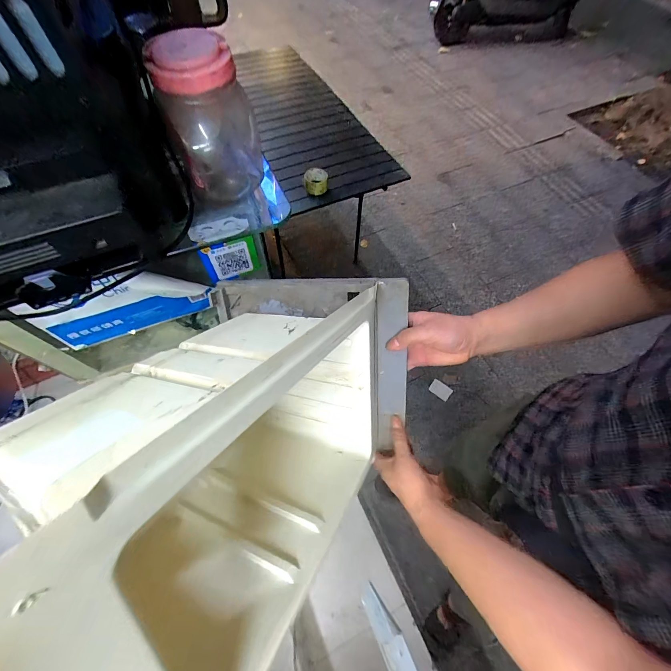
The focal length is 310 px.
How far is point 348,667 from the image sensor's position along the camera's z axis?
35.52 inches

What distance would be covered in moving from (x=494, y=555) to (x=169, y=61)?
0.689m

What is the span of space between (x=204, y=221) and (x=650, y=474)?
1.994 ft

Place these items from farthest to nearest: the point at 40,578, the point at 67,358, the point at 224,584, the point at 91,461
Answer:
the point at 67,358, the point at 224,584, the point at 91,461, the point at 40,578

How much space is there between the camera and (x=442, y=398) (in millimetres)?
1401

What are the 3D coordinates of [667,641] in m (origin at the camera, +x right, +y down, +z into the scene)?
(0.259, 0.239, 0.243)

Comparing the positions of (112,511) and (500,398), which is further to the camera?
(500,398)

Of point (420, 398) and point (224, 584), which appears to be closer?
point (224, 584)

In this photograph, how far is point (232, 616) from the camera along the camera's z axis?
0.311 m

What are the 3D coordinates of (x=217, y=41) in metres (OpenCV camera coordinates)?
(-0.144, -0.359, 0.380)

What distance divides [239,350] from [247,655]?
284mm

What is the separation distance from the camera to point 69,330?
57.9 cm

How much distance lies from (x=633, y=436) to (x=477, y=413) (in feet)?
3.959

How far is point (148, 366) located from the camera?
326 millimetres

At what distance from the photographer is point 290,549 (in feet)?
1.219

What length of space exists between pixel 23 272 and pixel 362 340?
1.399 ft

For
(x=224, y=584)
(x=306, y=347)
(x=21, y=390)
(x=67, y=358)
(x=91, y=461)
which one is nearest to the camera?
(x=91, y=461)

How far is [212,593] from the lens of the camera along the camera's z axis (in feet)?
1.060

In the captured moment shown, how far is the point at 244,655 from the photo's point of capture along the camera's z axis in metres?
0.287

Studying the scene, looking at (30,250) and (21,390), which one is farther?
(21,390)

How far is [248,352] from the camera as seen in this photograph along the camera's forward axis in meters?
0.338

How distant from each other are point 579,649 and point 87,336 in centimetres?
81.2

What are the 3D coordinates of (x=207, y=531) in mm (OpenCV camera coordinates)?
(-152, 233, 369)
